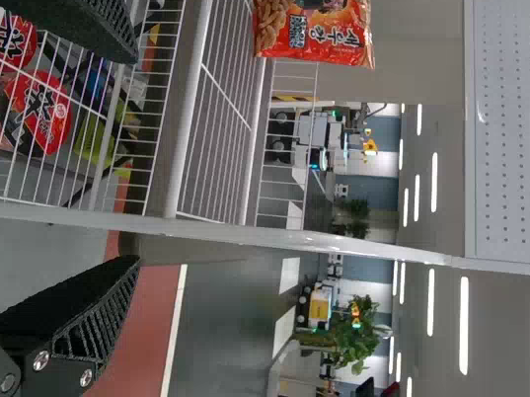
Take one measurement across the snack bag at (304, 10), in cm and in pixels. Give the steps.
True span ≈ 19.9 cm
Edge pixels: (254, 5), (369, 18)
Span in the image = sqrt((369 - 254)^2 + (18 - 5)^2) = 116 px
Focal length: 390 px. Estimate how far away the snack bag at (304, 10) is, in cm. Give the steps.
Distance = focal length * true span / span in the image = 390 * 19.9 / 116 = 66.9 cm
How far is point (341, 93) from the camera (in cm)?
244.7
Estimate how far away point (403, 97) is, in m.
2.384
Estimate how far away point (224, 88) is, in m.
0.523
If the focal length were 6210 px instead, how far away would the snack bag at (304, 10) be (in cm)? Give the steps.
Distance = focal length * true span / span in the image = 6210 * 19.9 / 116 = 1065.3 cm
